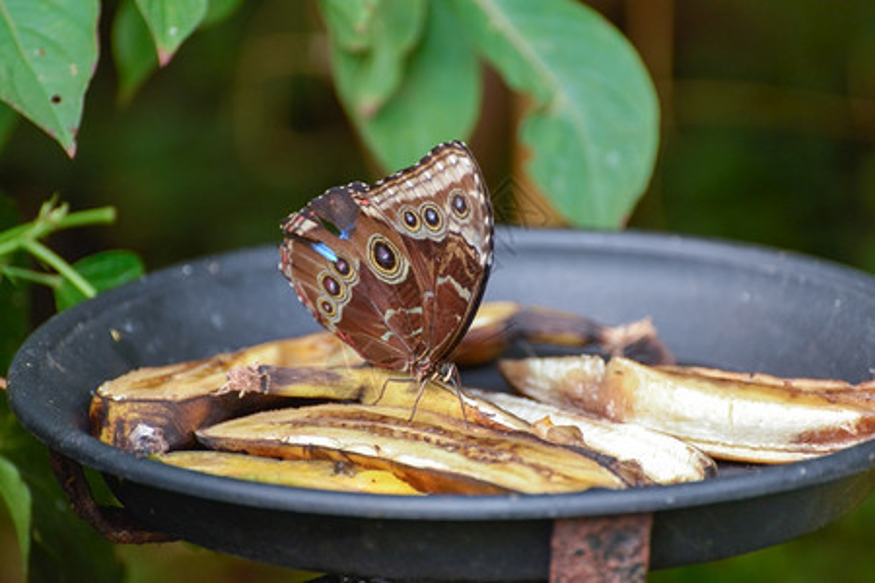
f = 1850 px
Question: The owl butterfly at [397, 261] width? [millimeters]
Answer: Approx. 71 mm

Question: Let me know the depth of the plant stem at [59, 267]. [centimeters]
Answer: Approx. 75.5 cm

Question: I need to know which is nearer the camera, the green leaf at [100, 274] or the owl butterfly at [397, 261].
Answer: The owl butterfly

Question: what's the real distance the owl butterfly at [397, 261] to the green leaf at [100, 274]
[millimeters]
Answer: Approx. 179 mm

